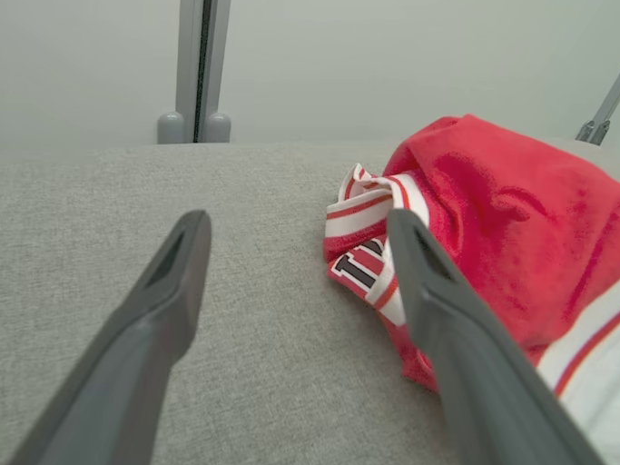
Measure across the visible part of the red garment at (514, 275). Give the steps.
Real size ≈ 12.5 cm
Opposite edges: (405, 141), (585, 363)
Size in the image = sqrt((585 - 405)^2 + (363 - 141)^2) = 286 px
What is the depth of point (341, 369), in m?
0.20
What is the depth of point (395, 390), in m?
0.19
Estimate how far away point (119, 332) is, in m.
0.07
